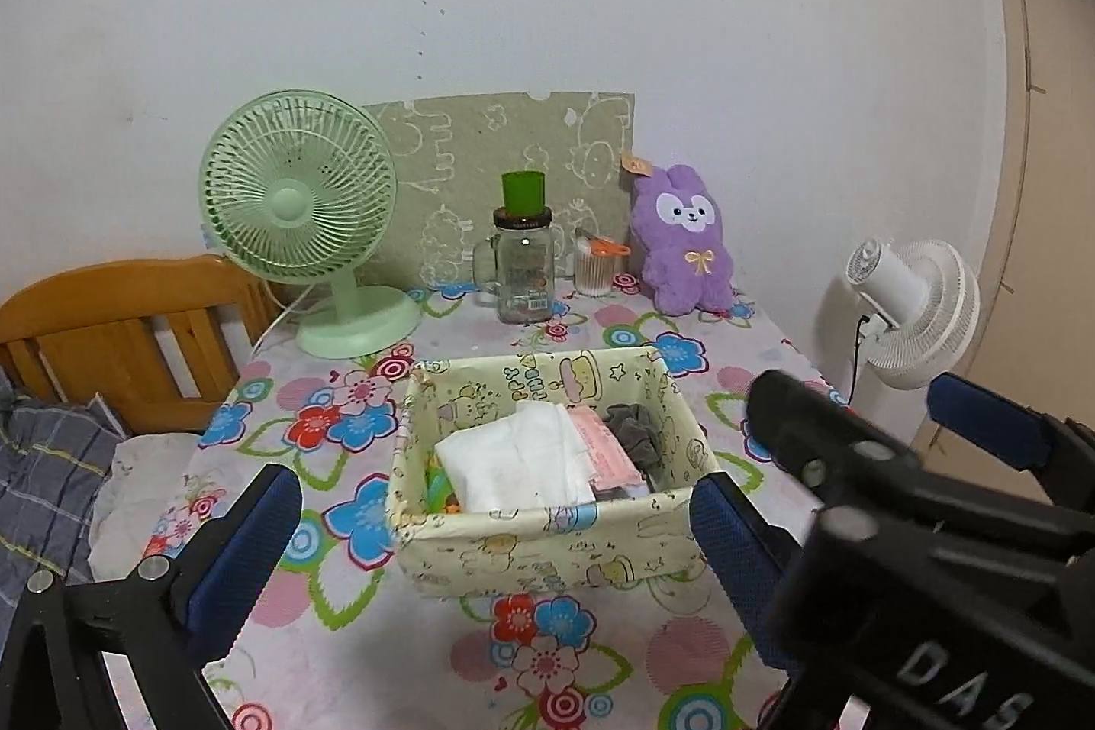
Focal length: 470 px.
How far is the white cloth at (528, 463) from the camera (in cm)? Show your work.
True size ~ 8.7 cm
Edges: (456, 496), (582, 440)
Size in pixels = sqrt((582 - 456)**2 + (496 - 440)**2) = 138 px
Depth = focal length * true size / size in pixels = 470 * 8.7 / 138 = 29.6 cm
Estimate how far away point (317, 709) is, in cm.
20.7
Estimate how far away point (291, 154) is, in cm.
39.6
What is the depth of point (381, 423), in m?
0.448
